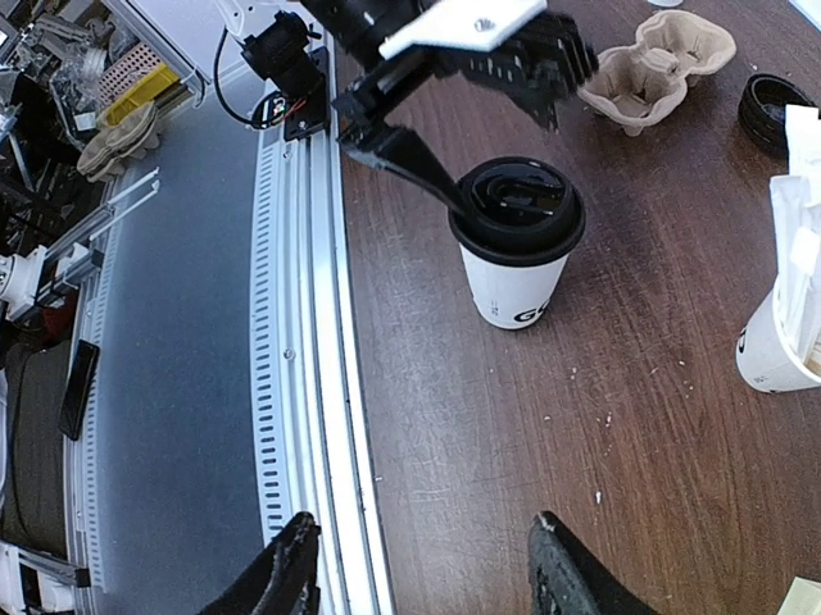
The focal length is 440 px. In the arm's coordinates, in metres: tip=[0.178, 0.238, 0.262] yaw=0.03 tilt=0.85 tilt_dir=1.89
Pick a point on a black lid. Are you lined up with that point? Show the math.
Black lid: at (522, 221)
Spot straight below the gripper: (525, 490)
Gap right in the image ≈ 0.026 m
Gap up in the image ≈ 0.156 m
Image right, in the arm's axes = (cos(yaw), sin(yaw)) = (cos(0.03), sin(0.03)) = (1.000, 0.030)
Image up, in the arm's axes = (-sin(yaw), cos(yaw)) = (-0.030, 1.000)
Move = gap right × image right + gap up × image up = 0.026 × (1.000, 0.030) + 0.156 × (-0.030, 1.000) = (0.021, 0.157) m
Target = tip + move = (0.178, 0.238) + (0.021, 0.157) = (0.199, 0.395) m
Distance to move = √(0.021² + 0.157²) = 0.158 m
Lined up (within 0.02 m)? 0.158 ≥ 0.02, so no
